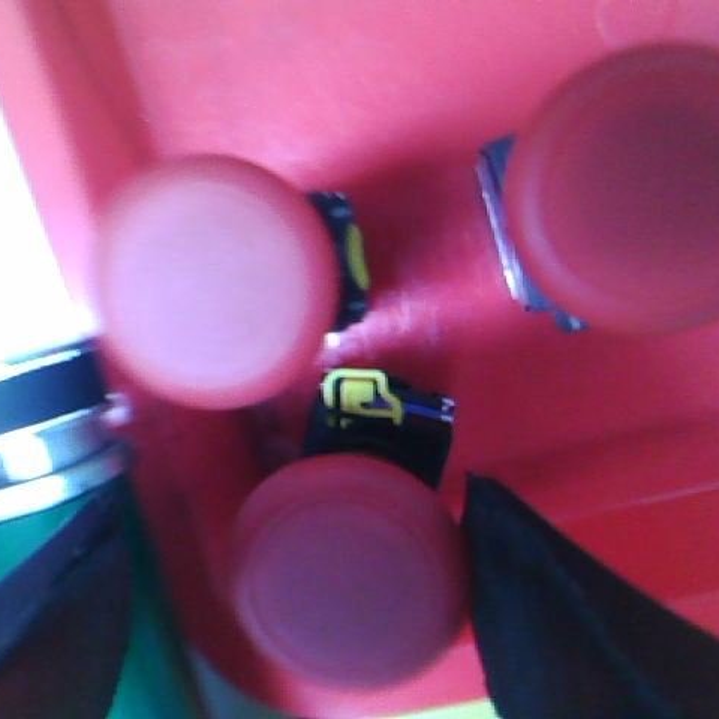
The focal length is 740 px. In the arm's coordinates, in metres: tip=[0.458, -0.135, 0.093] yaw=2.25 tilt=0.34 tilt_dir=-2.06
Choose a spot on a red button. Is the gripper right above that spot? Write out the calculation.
Red button: at (220, 283)
Going straight down, the gripper lands at: (306, 544)
Error right in the picture ≈ -0.011 m
Error up in the picture ≈ 0.041 m
Picture right, in the arm's axes = (cos(yaw), sin(yaw)) = (cos(2.25), sin(2.25)) = (-0.628, 0.778)
Picture up, in the arm's axes = (-sin(yaw), cos(yaw)) = (-0.778, -0.628)
Move = error right × picture right + error up × picture up = -0.011 × (-0.628, 0.778) + 0.041 × (-0.778, -0.628) = (-0.025, -0.034) m
New position = tip + move = (0.458, -0.135) + (-0.025, -0.034) = (0.433, -0.169) m
Distance to move = √((-0.025)² + (-0.034)²) = 0.042 m
Lined up (within 0.02 m)? 0.042 ≥ 0.02, so no
